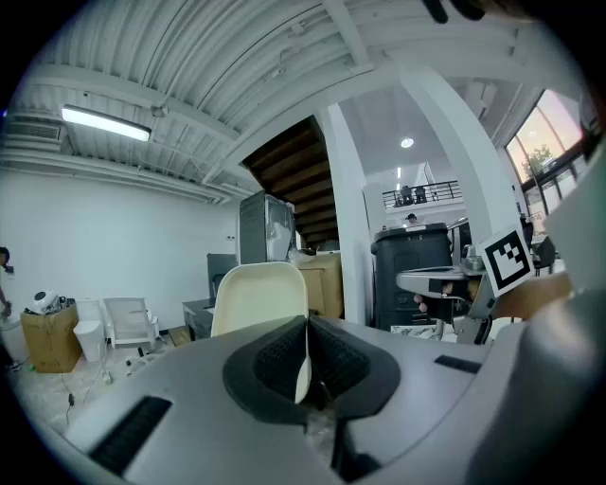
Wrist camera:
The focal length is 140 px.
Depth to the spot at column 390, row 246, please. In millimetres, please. 887 millimetres
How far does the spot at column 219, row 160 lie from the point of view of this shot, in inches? 67.3 inches
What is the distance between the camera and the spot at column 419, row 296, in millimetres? 192 millimetres
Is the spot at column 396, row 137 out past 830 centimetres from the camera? No
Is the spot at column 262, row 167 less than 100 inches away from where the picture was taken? Yes
